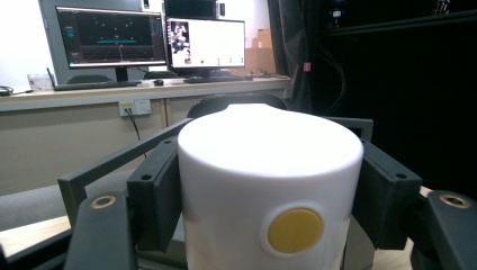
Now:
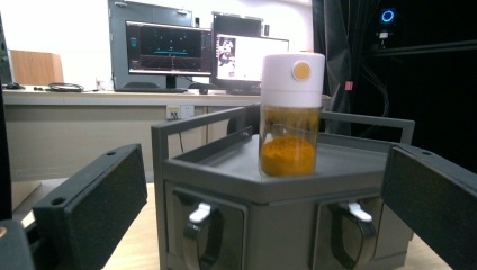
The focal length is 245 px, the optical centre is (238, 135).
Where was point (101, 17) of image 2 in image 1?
[26, 0]
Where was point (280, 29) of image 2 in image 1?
[236, 8]
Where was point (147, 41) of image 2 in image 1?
[87, 29]
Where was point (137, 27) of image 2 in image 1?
[72, 14]
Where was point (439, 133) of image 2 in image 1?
[391, 108]
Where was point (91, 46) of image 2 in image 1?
[19, 36]
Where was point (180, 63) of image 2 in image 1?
[129, 53]
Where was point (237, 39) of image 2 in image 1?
[190, 23]
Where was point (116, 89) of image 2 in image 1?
[56, 87]
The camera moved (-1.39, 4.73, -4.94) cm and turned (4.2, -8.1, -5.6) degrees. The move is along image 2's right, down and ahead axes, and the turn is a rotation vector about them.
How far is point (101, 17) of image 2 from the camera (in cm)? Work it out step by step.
Match in image 1: (26, 0)
Lens distortion: small
Corrected for the turn = (26, 0) rotated by (-4.2, 8.1, 5.6) degrees = (97, 18)
Parallax in x = 97 − 101 = -4 px, too small to triangulate
Depth by eye ≈ 319.9 cm
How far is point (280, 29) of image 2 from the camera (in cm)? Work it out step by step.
Match in image 1: (236, 8)
Lens distortion: small
Corrected for the turn = (236, 8) rotated by (-4.2, 8.1, 5.6) degrees = (282, 31)
Parallax in x = 282 − 280 = 2 px, too small to triangulate
Depth by eye ≈ 368.9 cm
